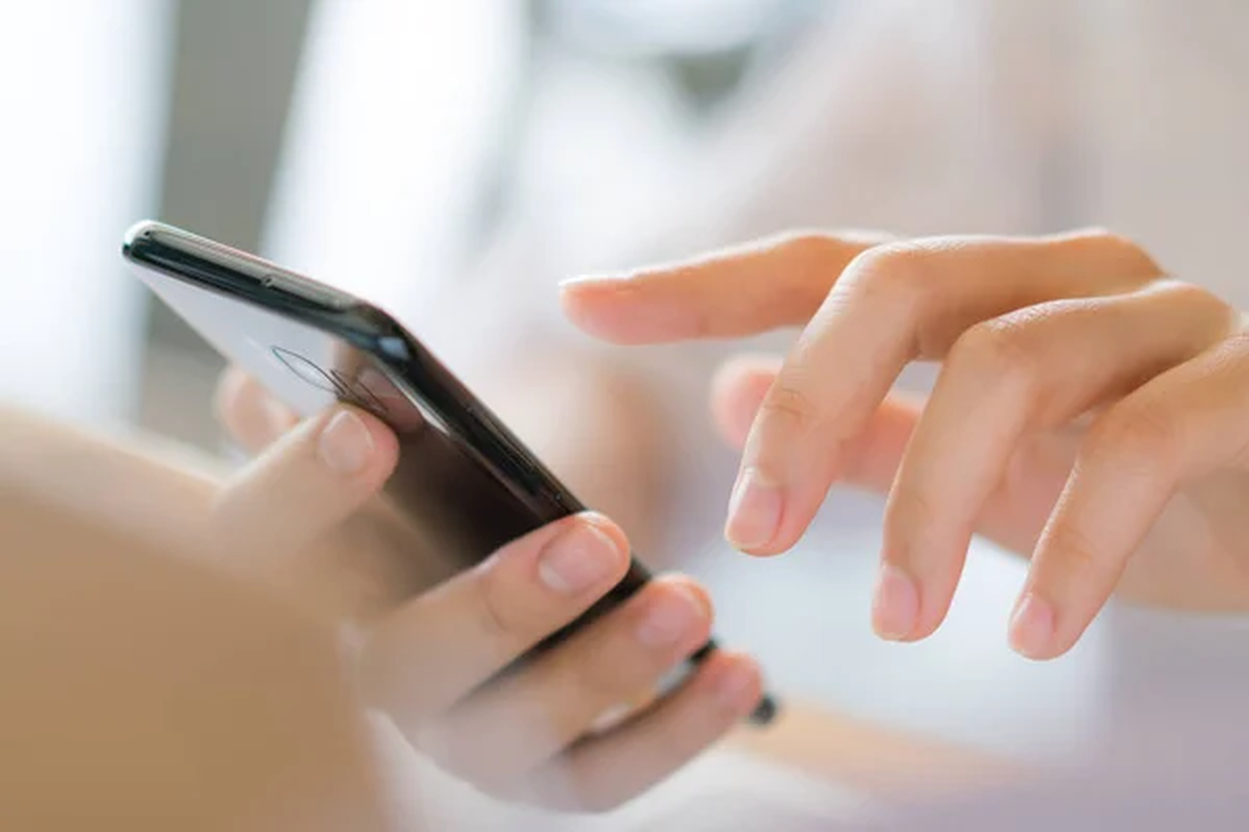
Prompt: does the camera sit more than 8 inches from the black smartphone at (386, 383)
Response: yes

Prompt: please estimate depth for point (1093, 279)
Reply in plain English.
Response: Looks like 14.0 inches.

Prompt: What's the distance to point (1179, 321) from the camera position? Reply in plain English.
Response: The depth is 13.3 inches.

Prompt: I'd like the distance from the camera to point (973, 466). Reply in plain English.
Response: 12.4 inches from the camera.

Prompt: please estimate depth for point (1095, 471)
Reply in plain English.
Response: 12.4 inches or so.

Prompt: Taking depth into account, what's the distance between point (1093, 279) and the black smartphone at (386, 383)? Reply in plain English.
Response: Estimated: 5.9 inches.

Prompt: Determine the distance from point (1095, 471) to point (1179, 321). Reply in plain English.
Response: approx 1.7 inches

